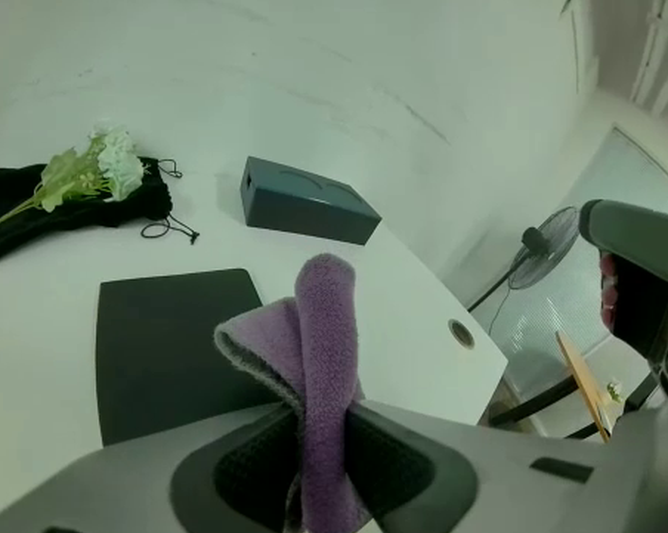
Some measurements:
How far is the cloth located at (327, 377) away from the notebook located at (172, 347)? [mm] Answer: Best guess: 132 mm.
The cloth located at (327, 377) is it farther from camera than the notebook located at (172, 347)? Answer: no
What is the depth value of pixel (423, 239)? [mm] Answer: It's 1129 mm away.
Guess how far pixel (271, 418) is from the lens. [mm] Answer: It's about 73 mm away.
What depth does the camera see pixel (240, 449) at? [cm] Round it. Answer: About 5 cm from the camera.
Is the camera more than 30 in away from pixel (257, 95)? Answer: no
